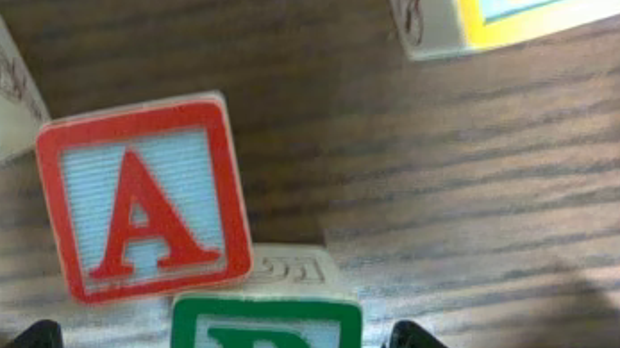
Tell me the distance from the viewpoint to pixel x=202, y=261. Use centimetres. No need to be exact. 9 centimetres or so.
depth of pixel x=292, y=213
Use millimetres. 120 millimetres or so.
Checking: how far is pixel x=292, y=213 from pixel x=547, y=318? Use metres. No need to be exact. Somewhere around 0.06 metres.
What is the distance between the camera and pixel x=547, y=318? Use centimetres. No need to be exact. Maybe 13 centimetres.
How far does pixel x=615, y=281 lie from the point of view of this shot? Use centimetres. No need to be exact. 13 centimetres from the camera.
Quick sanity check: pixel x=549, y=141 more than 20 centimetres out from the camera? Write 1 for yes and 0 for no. 0
